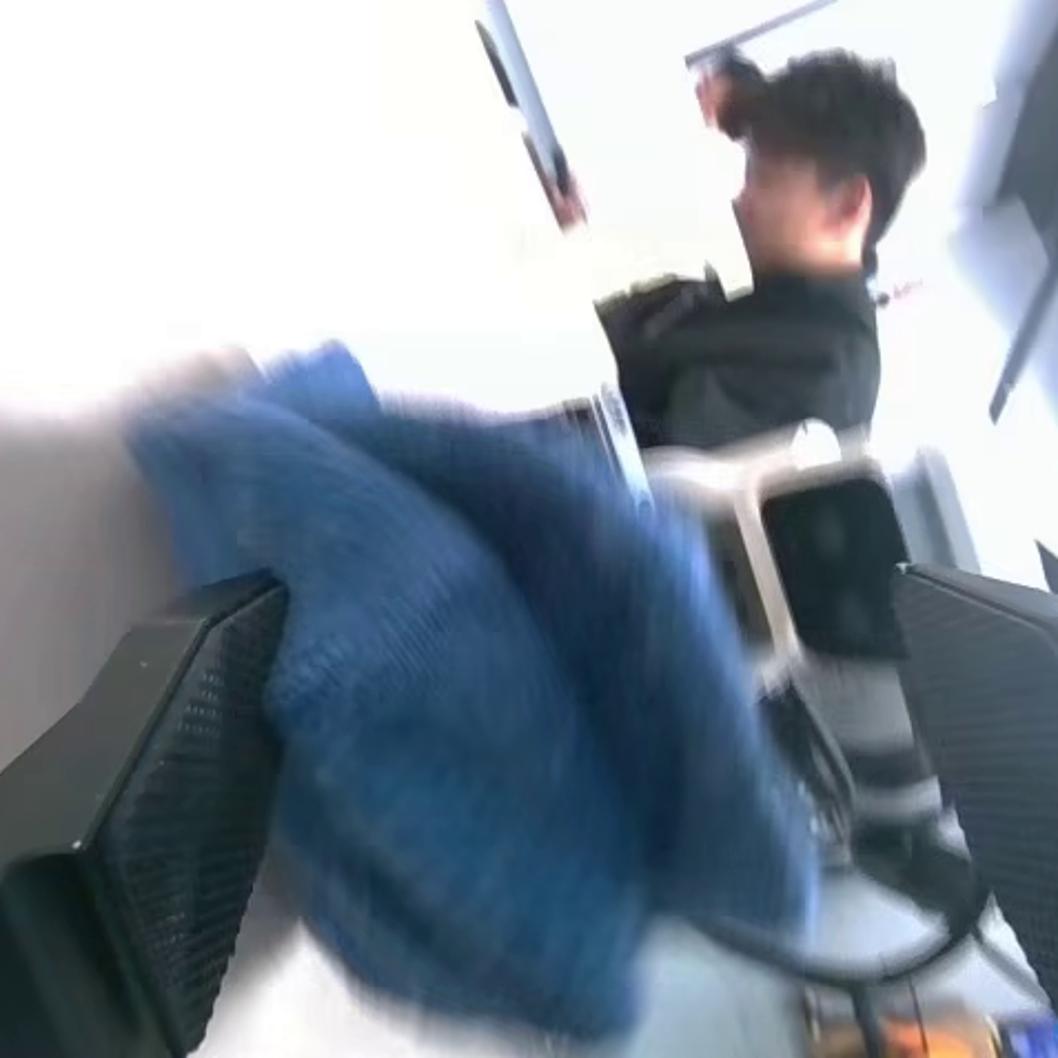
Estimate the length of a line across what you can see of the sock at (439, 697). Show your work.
Physical size ≈ 5.1 cm
Edges: (285, 755), (719, 592)
Size in the image = √((719 - 285)² + (755 - 592)²) = 464 px
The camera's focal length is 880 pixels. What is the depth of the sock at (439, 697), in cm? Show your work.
Distance from the camera = focal length × physical size / size in the image = 880 × 5.1 / 464 = 9.7 cm
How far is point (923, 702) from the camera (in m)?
0.094
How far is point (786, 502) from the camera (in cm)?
17.0
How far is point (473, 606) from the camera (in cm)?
9.3
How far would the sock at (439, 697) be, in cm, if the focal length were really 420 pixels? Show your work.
Distance from the camera = focal length × physical size / size in the image = 420 × 5.1 / 464 = 4.6 cm
